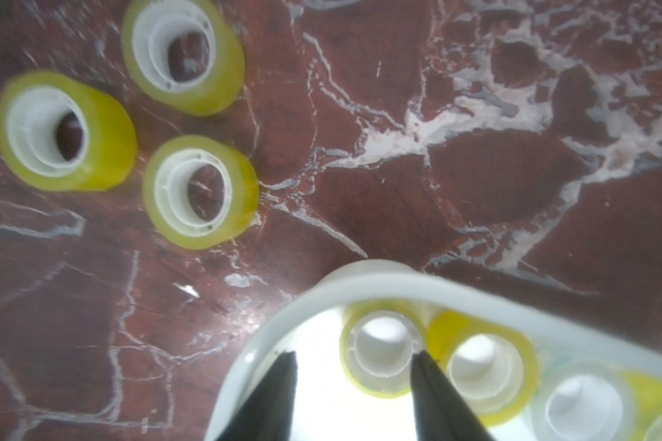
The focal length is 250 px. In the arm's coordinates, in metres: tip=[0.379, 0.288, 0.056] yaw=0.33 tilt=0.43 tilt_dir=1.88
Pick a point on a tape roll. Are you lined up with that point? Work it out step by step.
Tape roll: at (109, 141)
Spot straight below the gripper: (352, 320)
Gap right in the image ≈ -0.112 m
Gap up in the image ≈ 0.083 m
Image right, in the arm's axes = (cos(yaw), sin(yaw)) = (cos(0.33), sin(0.33)) = (0.946, 0.324)
Image up, in the arm's axes = (-sin(yaw), cos(yaw)) = (-0.324, 0.946)
Move = gap right * image right + gap up * image up = -0.112 * (0.946, 0.324) + 0.083 * (-0.324, 0.946) = (-0.133, 0.042) m
Target = tip + move = (0.379, 0.288) + (-0.133, 0.042) = (0.246, 0.330) m
Distance to move = sqrt((-0.133)^2 + 0.042^2) = 0.139 m
Lined up (within 0.02 m)? 0.139 >= 0.02, so no
